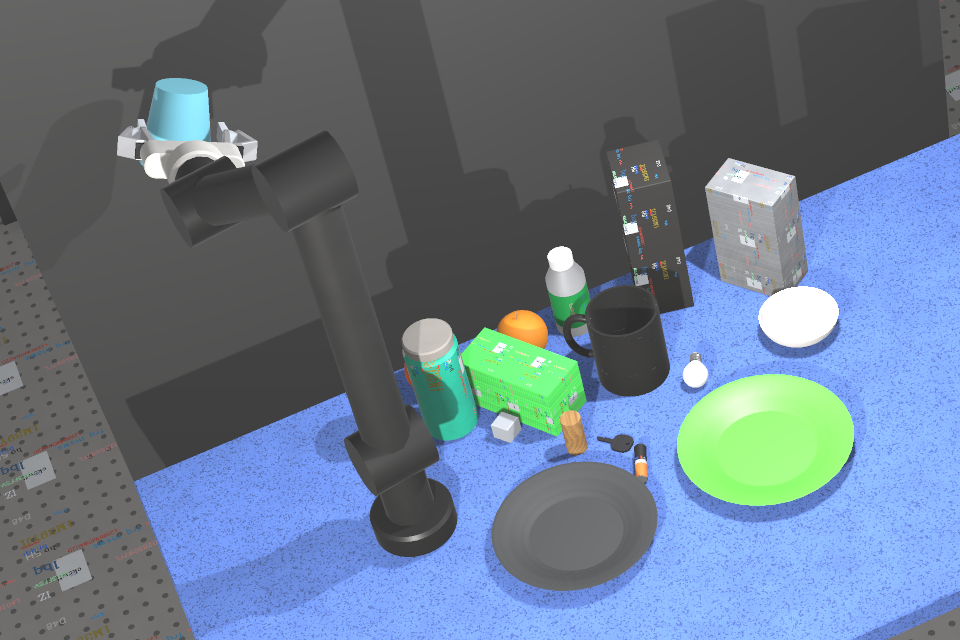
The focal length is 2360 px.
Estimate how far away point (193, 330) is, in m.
3.24
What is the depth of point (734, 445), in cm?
273.6
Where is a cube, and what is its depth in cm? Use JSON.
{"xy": [506, 427], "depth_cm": 280.0}
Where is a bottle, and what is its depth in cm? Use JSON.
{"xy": [566, 289], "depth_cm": 286.5}
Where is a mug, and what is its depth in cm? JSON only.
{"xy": [624, 340], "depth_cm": 276.3}
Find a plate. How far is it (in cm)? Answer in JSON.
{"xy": [574, 526], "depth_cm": 269.6}
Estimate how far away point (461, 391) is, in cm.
278.8
